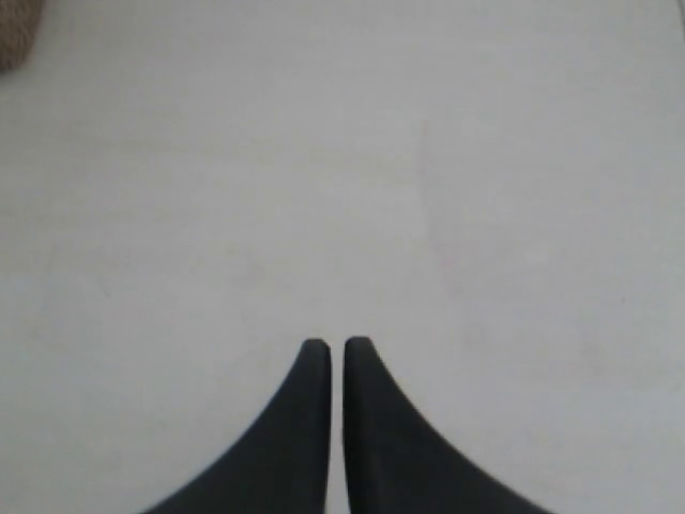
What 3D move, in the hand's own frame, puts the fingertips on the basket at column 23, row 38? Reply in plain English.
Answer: Move the gripper 9.0 inches to the left, 2.8 inches up and 12.4 inches forward.
